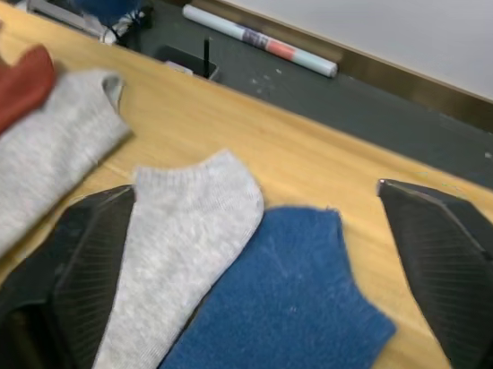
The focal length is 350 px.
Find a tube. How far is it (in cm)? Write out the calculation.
Location: (258, 38)
Opposite edges: (183, 8), (336, 72)
Size in the image = √((336 − 183)² + (72 − 8)²) = 166 px
Real size ≈ 58.4 cm
Depth = focal length × real size / size in the image = 350 × 58.4 / 166 = 123.1 cm
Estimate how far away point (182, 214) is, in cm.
21.7
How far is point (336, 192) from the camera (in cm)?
22.0
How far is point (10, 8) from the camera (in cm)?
35.7
